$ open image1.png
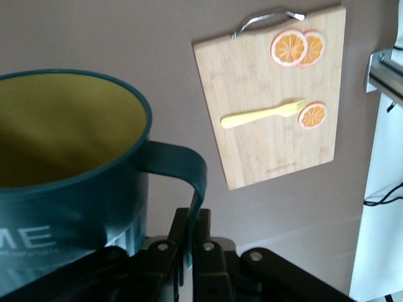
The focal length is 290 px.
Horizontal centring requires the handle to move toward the left.
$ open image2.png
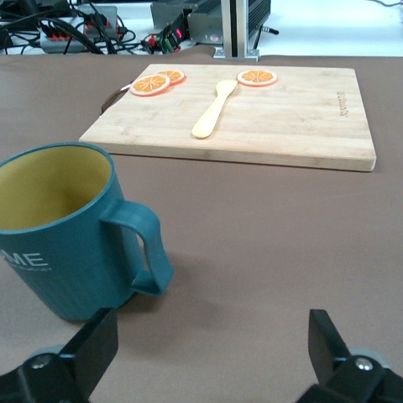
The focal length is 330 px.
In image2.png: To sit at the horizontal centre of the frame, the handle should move right.
